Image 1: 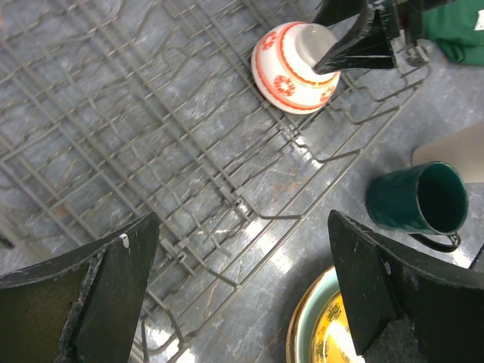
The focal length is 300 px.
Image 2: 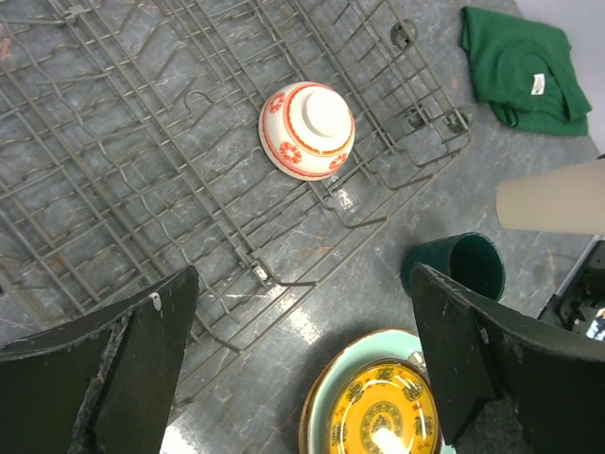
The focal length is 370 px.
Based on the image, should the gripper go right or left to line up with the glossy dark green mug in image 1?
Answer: Right
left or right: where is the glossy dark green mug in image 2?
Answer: Right
